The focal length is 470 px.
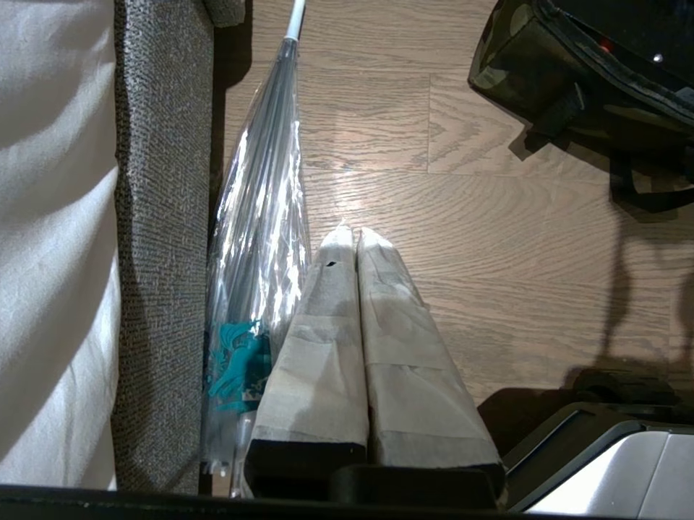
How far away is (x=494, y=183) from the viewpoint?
24.42 inches

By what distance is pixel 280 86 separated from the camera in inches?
23.17

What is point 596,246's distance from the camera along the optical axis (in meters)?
0.624

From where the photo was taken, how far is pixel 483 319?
613 mm

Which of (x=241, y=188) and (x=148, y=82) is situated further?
(x=241, y=188)

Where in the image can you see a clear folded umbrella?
(262, 238)

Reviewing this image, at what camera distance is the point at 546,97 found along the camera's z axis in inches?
21.93

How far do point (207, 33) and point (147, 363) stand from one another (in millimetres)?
326

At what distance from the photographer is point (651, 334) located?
624mm

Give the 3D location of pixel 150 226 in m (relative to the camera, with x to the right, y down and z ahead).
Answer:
(-0.135, -0.023, 0.310)

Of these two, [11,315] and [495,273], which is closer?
[11,315]

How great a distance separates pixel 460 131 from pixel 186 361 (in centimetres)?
44.0

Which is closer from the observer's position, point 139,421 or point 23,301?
point 23,301

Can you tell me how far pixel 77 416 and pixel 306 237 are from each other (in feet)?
1.326

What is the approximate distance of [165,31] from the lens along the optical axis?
1.070 ft

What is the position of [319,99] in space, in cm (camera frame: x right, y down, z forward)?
(-3.7, -20.9, 61.3)

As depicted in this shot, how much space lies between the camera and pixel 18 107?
0.173m
